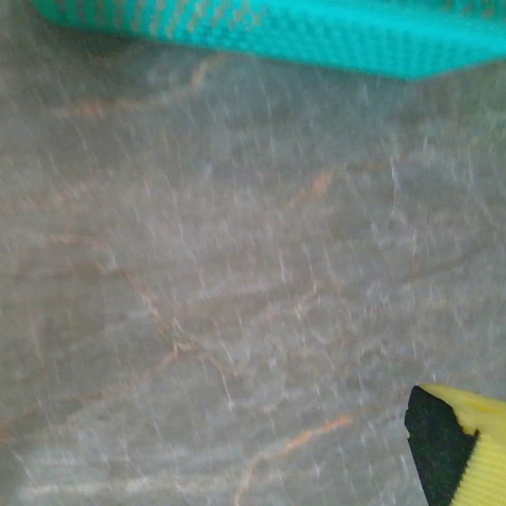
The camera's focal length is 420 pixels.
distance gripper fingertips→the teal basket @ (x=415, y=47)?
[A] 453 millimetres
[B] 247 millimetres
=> B
